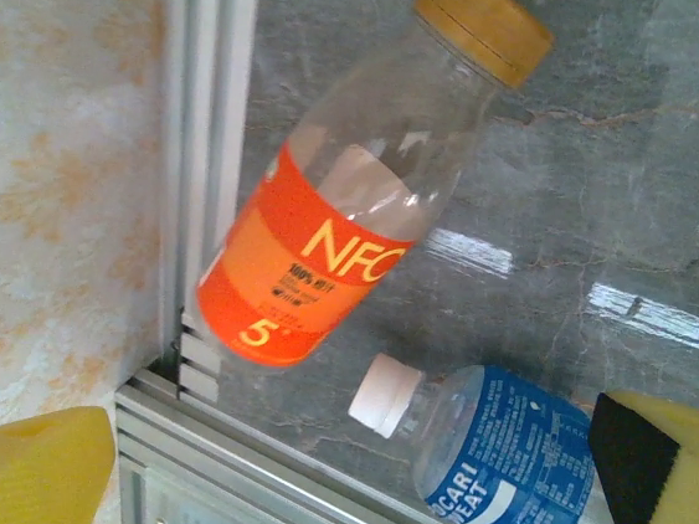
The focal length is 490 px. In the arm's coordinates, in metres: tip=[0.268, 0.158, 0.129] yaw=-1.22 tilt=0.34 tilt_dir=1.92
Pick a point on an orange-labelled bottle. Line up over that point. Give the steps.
Orange-labelled bottle: pixel (343, 204)
Going straight down, the gripper lands at: (452, 197)
Gap right in the picture: about -0.025 m
Gap up in the picture: about 0.016 m
Picture right, in the arm's axes = (cos(yaw), sin(yaw)) = (cos(-1.22), sin(-1.22)) = (0.344, -0.939)
Picture up, in the arm's axes = (-sin(yaw), cos(yaw)) = (0.939, 0.344)
Move = gap right * picture right + gap up * picture up = -0.025 * (0.344, -0.939) + 0.016 * (0.939, 0.344) = (0.006, 0.029) m
New position = tip + move = (0.268, 0.158) + (0.006, 0.029) = (0.274, 0.187) m
Length of the move = sqrt(0.006^2 + 0.029^2) = 0.030 m
Lined up already (within 0.02 m)? 0.030 >= 0.02, so no
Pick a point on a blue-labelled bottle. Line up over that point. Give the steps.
Blue-labelled bottle: pixel (517, 453)
Going straight down, the gripper lands at: (452, 197)
Gap right in the picture: about 0.036 m
Gap up in the picture: about -0.075 m
Picture right, in the arm's axes = (cos(yaw), sin(yaw)) = (cos(-1.22), sin(-1.22)) = (0.344, -0.939)
Picture up, in the arm's axes = (-sin(yaw), cos(yaw)) = (0.939, 0.344)
Move = gap right * picture right + gap up * picture up = 0.036 * (0.344, -0.939) + (-0.075) * (0.939, 0.344) = (-0.058, -0.060) m
New position = tip + move = (0.268, 0.158) + (-0.058, -0.060) = (0.210, 0.098) m
Length of the move = sqrt((-0.058)^2 + (-0.060)^2) = 0.083 m
Lined up already (within 0.02 m)? 0.083 >= 0.02, so no
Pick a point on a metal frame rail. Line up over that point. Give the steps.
Metal frame rail: pixel (206, 124)
Going straight down, the gripper lands at: (452, 197)
Gap right in the picture: about -0.123 m
Gap up in the picture: about 0.019 m
Picture right, in the arm's axes = (cos(yaw), sin(yaw)) = (cos(-1.22), sin(-1.22)) = (0.344, -0.939)
Picture up, in the arm's axes = (-sin(yaw), cos(yaw)) = (0.939, 0.344)
Move = gap right * picture right + gap up * picture up = -0.123 * (0.344, -0.939) + 0.019 * (0.939, 0.344) = (-0.024, 0.122) m
New position = tip + move = (0.268, 0.158) + (-0.024, 0.122) = (0.244, 0.280) m
Length of the move = sqrt((-0.024)^2 + 0.122^2) = 0.124 m
Lined up already (within 0.02 m)? 0.124 >= 0.02, so no
